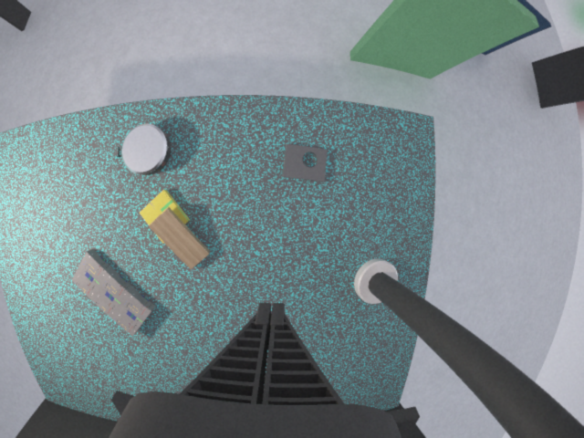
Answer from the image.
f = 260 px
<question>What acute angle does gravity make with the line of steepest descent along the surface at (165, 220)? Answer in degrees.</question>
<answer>78°.</answer>
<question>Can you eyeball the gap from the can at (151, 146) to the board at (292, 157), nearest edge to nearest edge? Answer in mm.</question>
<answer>195 mm.</answer>
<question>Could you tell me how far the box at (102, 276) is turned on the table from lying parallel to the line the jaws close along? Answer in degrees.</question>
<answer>41°.</answer>
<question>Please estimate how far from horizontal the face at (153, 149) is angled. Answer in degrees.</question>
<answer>0°.</answer>
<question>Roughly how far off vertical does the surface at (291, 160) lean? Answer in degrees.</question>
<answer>90°.</answer>
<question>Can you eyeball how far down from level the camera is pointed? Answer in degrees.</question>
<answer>78°.</answer>
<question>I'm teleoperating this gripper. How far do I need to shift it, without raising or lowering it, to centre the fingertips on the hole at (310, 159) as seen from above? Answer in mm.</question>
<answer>154 mm.</answer>
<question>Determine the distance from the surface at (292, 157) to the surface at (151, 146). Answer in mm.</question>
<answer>237 mm.</answer>
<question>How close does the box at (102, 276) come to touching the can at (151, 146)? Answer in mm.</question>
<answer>177 mm.</answer>
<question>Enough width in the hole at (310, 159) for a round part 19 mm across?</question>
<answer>Yes.</answer>
